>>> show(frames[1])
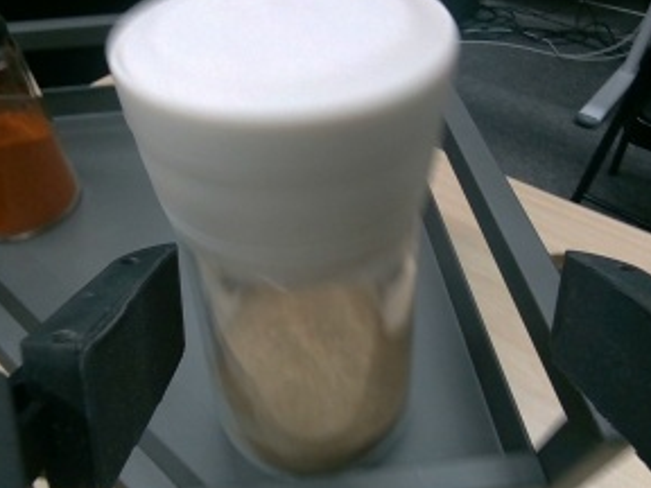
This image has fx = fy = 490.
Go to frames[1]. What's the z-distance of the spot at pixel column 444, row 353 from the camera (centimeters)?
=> Estimated at 18.9 centimeters.
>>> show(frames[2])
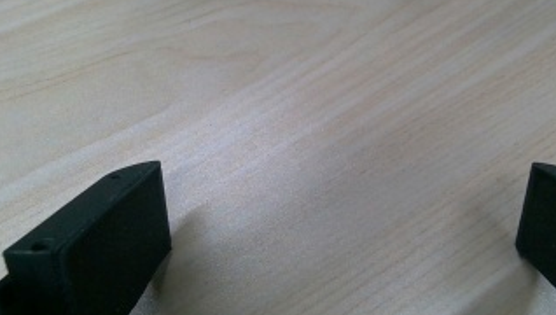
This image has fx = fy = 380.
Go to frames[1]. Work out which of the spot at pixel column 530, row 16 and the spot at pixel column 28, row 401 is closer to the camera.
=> The spot at pixel column 28, row 401 is closest.
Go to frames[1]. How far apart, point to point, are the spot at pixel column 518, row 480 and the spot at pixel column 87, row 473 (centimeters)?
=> About 12.3 centimeters.
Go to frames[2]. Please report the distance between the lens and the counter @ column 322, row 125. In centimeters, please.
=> Maybe 15.6 centimeters.
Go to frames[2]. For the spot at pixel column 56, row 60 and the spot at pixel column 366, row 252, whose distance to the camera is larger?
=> The more distant is the spot at pixel column 56, row 60.
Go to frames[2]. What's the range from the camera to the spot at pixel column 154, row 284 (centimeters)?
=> Maybe 11.0 centimeters.
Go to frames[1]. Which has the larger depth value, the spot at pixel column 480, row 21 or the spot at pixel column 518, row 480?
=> The spot at pixel column 480, row 21 is farther.
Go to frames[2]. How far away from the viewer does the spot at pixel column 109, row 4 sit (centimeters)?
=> Somewhere near 19.6 centimeters.
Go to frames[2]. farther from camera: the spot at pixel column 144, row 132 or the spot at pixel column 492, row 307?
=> The spot at pixel column 144, row 132, I'd say.
